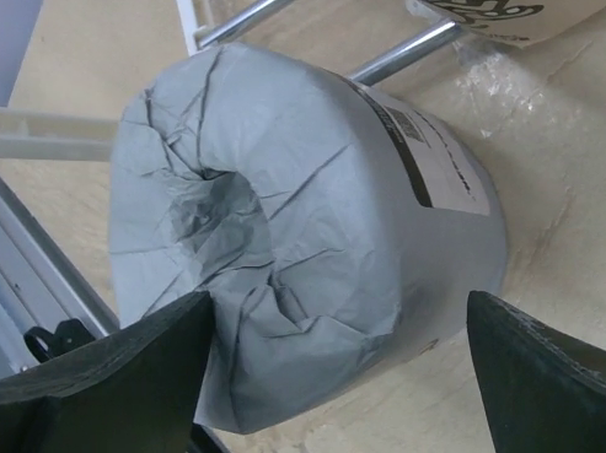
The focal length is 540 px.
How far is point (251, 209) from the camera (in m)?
0.162
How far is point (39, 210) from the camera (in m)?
0.392
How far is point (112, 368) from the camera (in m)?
0.083
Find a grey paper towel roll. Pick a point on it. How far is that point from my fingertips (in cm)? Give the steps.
Where the fingertips would meet: pixel (339, 298), depth ≈ 14.6 cm
Grey paper towel roll: pixel (304, 199), depth ≈ 13.0 cm
Ahead = object depth - fingertip depth = 13.0 - 14.6 = -1.6 cm
Right of the fingertips ≈ -0.8 cm
Down from the fingertips ≈ -2.8 cm
Distance = sqrt(ahead^2 + right^2 + down^2) = sqrt((-1.6)^2 + (-0.8)^2 + (-2.8)^2) = 3.3 cm
